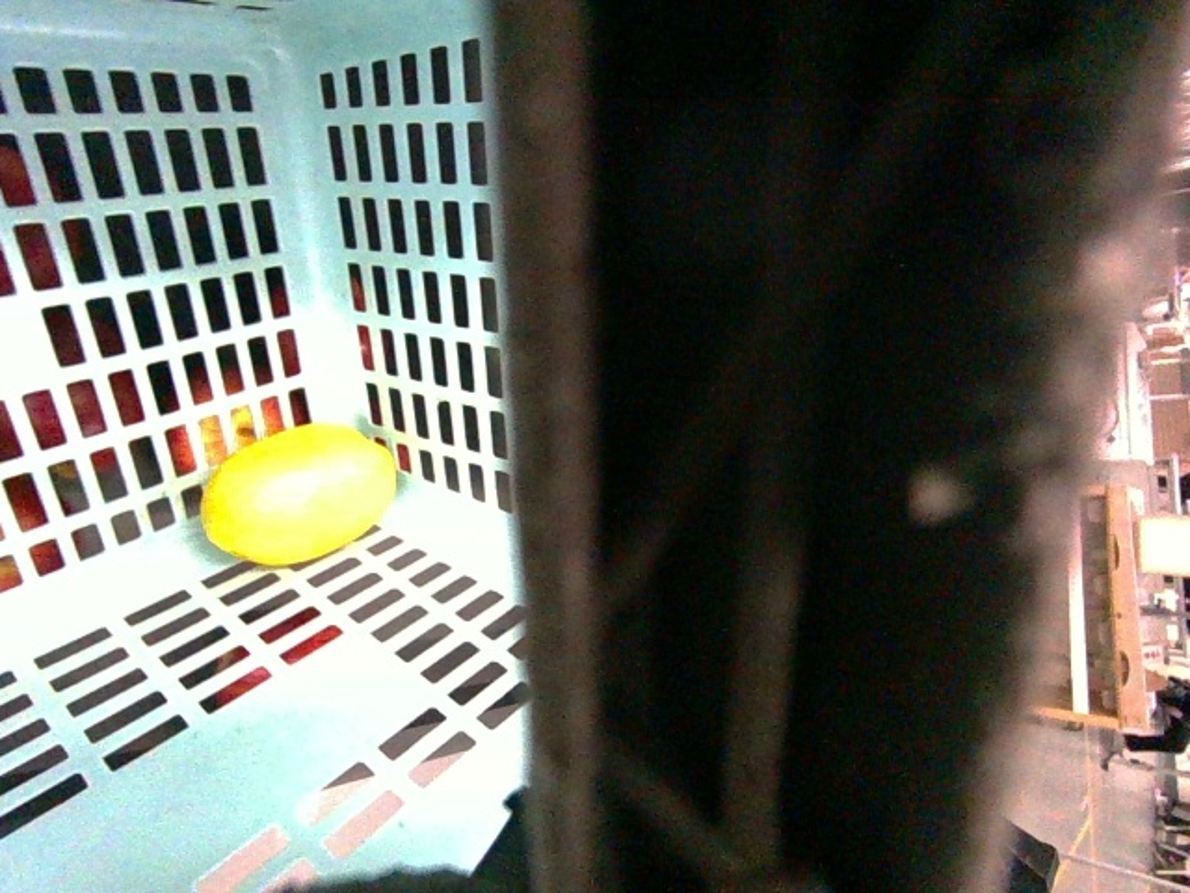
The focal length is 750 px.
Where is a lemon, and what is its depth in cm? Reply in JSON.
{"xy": [300, 495], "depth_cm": 31.4}
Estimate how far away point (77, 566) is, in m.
0.289
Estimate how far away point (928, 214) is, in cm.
7.3
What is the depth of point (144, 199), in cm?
27.3
